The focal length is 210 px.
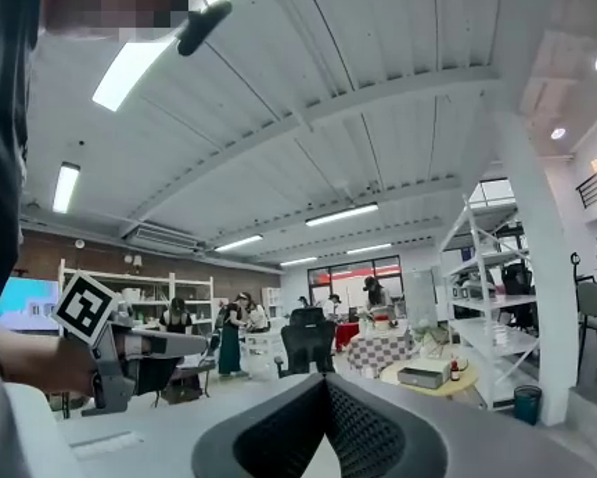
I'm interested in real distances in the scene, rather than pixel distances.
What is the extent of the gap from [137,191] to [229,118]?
189.9cm

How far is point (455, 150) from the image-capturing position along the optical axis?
218.7cm

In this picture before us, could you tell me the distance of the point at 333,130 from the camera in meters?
2.09

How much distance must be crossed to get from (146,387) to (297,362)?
71.23 inches

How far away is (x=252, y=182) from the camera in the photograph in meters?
2.89

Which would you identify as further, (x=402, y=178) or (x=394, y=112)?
(x=402, y=178)

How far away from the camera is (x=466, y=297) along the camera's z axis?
204.8cm

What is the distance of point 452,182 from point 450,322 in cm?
225.3

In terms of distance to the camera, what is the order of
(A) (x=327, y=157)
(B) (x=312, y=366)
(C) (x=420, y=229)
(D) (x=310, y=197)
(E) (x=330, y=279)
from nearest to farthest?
1. (B) (x=312, y=366)
2. (A) (x=327, y=157)
3. (D) (x=310, y=197)
4. (C) (x=420, y=229)
5. (E) (x=330, y=279)

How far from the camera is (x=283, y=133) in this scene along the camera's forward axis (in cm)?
182.8

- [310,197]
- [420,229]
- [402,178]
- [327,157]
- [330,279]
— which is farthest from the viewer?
[330,279]

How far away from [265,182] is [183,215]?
5.611 ft

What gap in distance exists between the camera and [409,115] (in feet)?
5.93

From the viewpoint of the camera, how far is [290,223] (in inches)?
155.43

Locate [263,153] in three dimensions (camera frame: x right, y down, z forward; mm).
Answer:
(-405, -984, 2362)

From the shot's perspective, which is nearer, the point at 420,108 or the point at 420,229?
the point at 420,108

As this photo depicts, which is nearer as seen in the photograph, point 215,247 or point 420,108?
point 420,108

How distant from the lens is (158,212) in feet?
10.92

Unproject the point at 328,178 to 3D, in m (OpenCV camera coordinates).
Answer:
(0.415, -0.865, 2.902)

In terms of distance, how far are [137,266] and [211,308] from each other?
181.1 cm

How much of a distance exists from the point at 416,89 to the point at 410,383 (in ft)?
6.65

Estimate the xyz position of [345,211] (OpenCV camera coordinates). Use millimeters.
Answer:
(706, -430, 3121)

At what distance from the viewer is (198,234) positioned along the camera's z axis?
444.0cm
